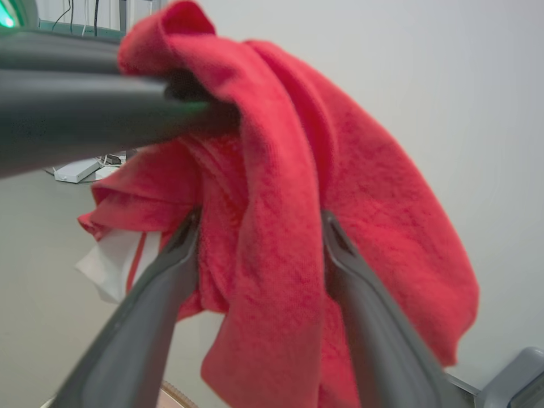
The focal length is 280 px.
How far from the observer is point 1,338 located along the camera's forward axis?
52.4 centimetres

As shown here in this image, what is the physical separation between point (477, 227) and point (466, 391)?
394mm

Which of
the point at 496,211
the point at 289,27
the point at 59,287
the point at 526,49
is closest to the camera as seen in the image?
the point at 526,49

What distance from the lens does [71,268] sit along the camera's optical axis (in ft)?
2.343

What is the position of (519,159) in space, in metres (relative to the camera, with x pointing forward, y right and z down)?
(0.426, 0.385, -0.069)

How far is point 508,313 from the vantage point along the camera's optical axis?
19.89 inches

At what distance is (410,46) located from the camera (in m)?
0.445

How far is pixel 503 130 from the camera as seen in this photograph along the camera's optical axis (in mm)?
425

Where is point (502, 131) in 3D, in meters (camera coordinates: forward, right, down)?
(0.426, 0.357, -0.113)

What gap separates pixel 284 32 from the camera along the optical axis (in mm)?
530

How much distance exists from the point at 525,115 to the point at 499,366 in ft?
1.594

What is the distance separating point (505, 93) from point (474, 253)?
0.890ft

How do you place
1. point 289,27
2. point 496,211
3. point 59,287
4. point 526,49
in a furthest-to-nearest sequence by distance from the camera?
point 59,287
point 289,27
point 496,211
point 526,49

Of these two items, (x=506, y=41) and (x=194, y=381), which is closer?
(x=506, y=41)

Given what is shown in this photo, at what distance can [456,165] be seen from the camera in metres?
0.471

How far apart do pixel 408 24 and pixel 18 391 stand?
3.014ft

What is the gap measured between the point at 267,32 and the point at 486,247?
575 millimetres

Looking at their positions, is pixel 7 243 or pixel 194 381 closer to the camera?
pixel 194 381

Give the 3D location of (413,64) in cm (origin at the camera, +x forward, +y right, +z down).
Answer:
(45.2, 23.1, -22.8)

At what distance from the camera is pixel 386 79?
477 millimetres

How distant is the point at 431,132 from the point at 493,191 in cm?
14.0

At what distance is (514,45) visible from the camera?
386 mm
